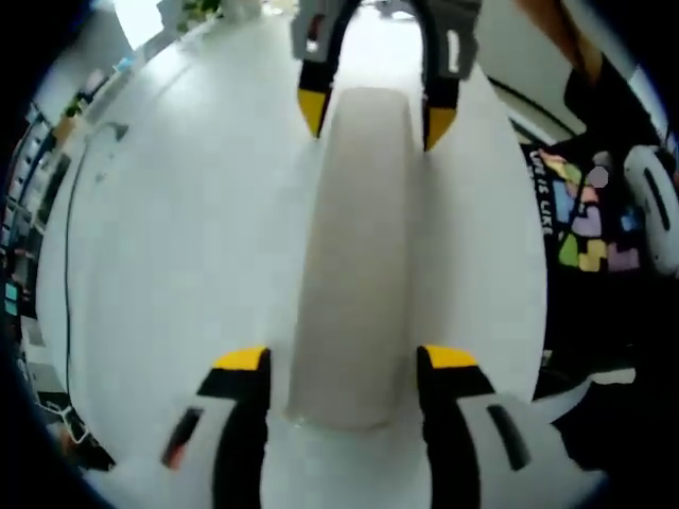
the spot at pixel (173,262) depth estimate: 13 cm.
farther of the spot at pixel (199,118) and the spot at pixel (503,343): The spot at pixel (199,118).
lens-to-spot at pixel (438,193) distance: 15 cm.
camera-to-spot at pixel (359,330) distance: 9 cm.
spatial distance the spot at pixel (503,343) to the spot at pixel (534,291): 5 cm.
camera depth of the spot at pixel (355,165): 12 cm.
